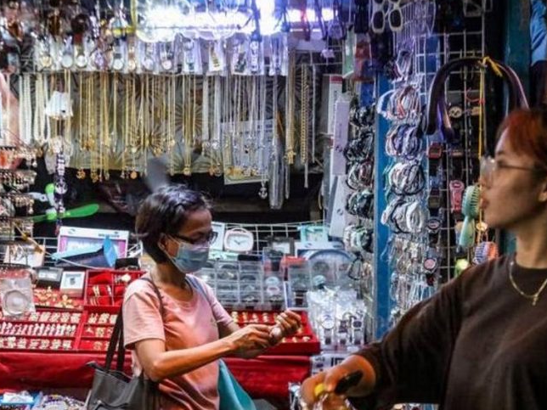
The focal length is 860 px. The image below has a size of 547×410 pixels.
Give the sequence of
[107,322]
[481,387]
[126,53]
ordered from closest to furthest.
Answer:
1. [481,387]
2. [107,322]
3. [126,53]

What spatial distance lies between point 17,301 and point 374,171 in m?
2.01

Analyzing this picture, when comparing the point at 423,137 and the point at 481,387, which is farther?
the point at 423,137

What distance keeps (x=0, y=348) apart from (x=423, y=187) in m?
2.09

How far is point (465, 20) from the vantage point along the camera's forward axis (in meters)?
3.46

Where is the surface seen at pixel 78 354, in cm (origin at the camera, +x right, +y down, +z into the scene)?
(-91, 70, 399)

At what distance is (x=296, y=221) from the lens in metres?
6.36

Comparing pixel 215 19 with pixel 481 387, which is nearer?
pixel 481 387

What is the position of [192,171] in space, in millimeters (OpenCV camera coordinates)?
(-589, -240, 6263)

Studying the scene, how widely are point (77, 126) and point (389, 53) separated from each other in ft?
8.96

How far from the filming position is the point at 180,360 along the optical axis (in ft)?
8.75

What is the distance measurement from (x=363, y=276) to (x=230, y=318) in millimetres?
1950

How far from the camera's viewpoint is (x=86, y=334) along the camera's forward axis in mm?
4226

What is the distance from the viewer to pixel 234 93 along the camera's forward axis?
6153mm

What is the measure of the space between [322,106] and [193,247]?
3.36 metres

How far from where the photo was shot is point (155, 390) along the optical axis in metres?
2.79

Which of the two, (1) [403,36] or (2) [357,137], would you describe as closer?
(1) [403,36]

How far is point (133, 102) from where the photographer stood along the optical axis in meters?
6.09

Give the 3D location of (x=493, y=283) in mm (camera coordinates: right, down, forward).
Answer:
(482, 172, 1913)

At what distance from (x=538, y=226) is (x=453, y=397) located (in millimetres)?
412

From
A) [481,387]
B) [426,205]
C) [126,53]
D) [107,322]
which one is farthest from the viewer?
[126,53]

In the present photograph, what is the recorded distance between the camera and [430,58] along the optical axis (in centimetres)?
370

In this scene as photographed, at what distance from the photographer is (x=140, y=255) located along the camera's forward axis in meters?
5.32
